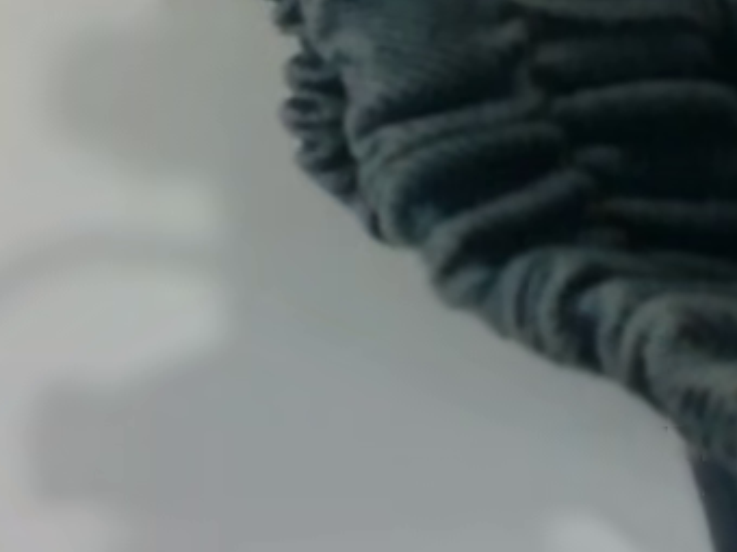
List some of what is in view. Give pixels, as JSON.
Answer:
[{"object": "ruffled waistband", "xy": [564, 148]}]

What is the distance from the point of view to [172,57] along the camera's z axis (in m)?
0.364

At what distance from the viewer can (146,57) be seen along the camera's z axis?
0.364 m

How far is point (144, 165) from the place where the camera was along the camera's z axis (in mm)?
362

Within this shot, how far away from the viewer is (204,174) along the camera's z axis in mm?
361

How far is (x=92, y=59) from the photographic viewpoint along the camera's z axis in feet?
1.195

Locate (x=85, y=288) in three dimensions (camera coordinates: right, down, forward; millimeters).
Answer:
(-76, 3, 360)

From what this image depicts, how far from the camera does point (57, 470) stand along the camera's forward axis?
357mm

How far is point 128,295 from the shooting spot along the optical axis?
35.9 cm

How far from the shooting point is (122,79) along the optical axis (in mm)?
364
